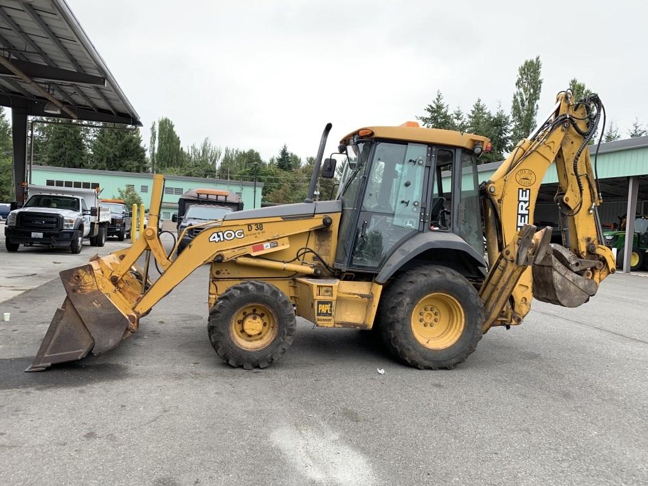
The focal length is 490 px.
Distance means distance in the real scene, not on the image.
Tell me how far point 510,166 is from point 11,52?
14.0m

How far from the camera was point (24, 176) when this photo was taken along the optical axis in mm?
21266

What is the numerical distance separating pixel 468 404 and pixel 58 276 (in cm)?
1022

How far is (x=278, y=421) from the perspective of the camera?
3.92 meters

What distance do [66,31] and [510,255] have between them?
11800mm

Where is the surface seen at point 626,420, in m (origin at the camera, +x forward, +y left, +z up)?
(4.23, -2.60, -1.53)

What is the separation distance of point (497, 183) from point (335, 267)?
7.33 ft

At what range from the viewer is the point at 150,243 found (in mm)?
5473

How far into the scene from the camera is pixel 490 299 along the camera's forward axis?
560 centimetres

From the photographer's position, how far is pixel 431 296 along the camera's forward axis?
17.9ft

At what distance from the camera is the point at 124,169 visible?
221 ft

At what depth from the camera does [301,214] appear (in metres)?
5.64

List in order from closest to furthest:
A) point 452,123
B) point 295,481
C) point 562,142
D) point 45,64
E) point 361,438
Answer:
1. point 295,481
2. point 361,438
3. point 562,142
4. point 45,64
5. point 452,123

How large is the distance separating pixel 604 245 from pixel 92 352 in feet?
19.9

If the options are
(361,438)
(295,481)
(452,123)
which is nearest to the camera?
(295,481)

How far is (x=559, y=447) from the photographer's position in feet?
12.0

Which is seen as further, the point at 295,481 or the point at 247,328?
the point at 247,328

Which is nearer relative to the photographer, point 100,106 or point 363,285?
point 363,285

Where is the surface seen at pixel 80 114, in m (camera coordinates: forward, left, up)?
(20.28, 10.03, 5.28)

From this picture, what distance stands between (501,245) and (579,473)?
3.10 m

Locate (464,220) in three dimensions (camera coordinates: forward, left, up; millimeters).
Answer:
(5785, -1648, 264)

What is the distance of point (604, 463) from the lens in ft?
11.3

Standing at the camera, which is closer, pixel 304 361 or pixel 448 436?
pixel 448 436
